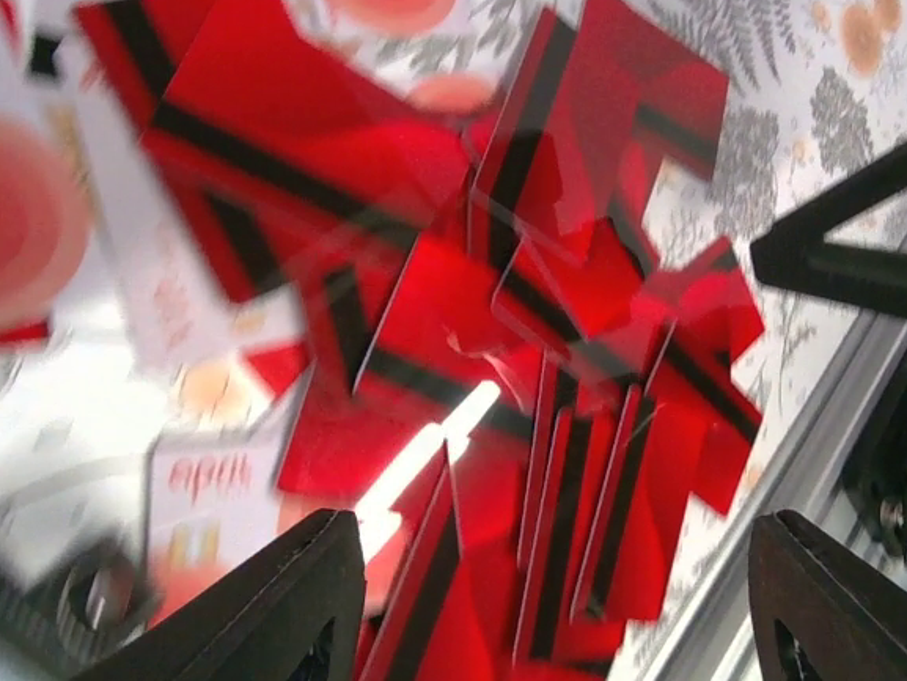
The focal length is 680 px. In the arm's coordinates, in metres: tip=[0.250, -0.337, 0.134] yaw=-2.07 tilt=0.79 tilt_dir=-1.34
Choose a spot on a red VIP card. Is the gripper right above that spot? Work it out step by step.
Red VIP card: pixel (662, 433)
Going straight down, the gripper lands at: (304, 446)
Offset right in the image: about 0.139 m
Offset up in the image: about -0.008 m
Image right, in the arm's axes = (cos(yaw), sin(yaw)) = (cos(-2.07), sin(-2.07)) = (-0.479, -0.878)
Image up, in the arm's axes = (-sin(yaw), cos(yaw)) = (0.878, -0.479)
Move = offset right * image right + offset up * image up = 0.139 * (-0.479, -0.878) + (-0.008) * (0.878, -0.479) = (-0.074, -0.118) m
Target = tip + move = (0.250, -0.337) + (-0.074, -0.118) = (0.176, -0.455) m
Length of the move = sqrt((-0.074)^2 + (-0.118)^2) = 0.139 m
Lined up (within 0.02 m)? 0.139 >= 0.02, so no
